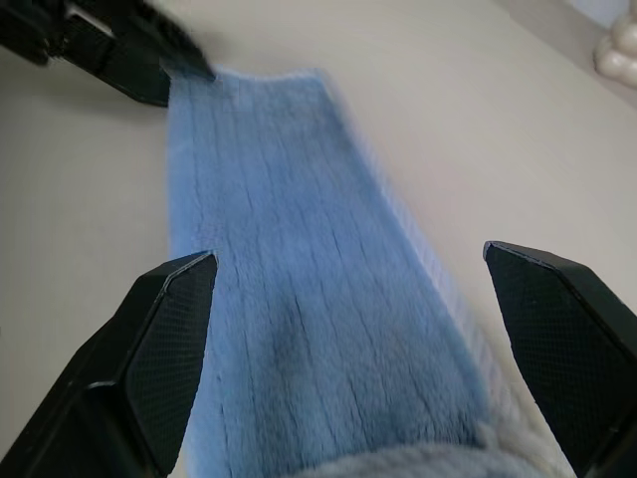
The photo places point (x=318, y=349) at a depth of 143 mm.
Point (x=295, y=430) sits 125 mm from the camera.
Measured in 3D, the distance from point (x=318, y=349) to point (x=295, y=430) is 29 mm.
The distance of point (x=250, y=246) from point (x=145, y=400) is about 113 mm.
